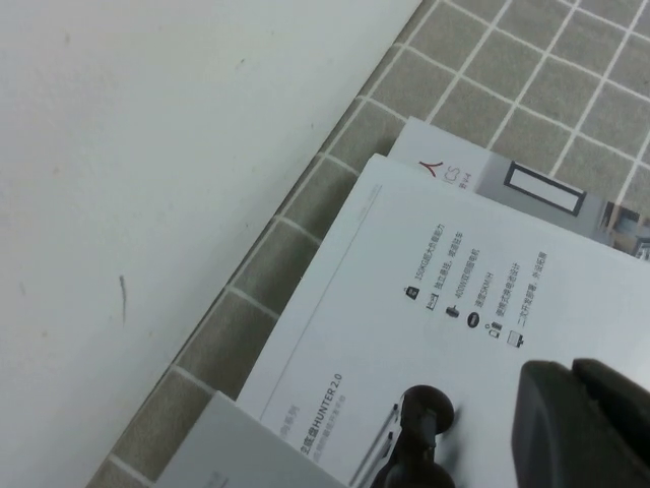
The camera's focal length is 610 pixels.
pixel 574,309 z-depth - 33.3 centimetres
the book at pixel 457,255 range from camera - 34.8 centimetres
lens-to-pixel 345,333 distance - 31.8 centimetres
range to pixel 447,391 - 30.1 centimetres
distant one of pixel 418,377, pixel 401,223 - pixel 401,223
